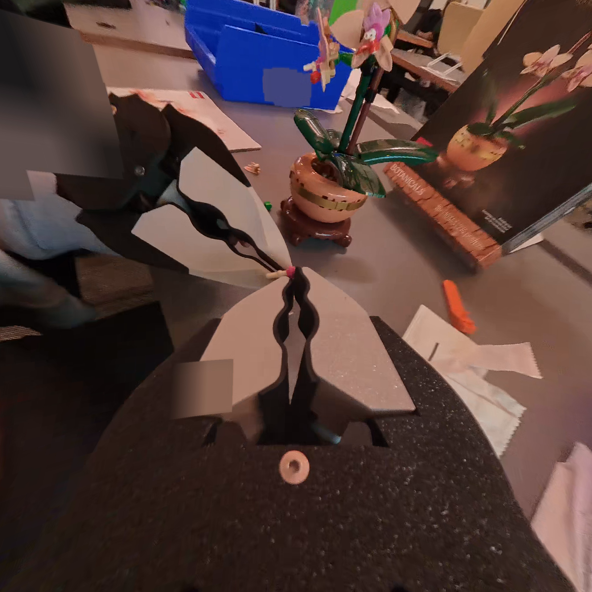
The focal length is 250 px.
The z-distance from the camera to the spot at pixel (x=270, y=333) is 8.7 centimetres.
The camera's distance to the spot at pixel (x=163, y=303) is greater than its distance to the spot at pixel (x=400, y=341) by 11.3 centimetres.
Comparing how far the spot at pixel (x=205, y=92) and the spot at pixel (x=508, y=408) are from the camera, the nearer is the spot at pixel (x=508, y=408).
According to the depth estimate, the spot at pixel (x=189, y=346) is 8.2 centimetres from the camera.
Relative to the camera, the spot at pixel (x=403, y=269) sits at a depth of 29.6 centimetres.
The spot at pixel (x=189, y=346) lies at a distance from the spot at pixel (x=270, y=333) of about 2.7 centimetres.
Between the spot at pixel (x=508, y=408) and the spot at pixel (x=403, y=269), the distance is 16.7 centimetres.
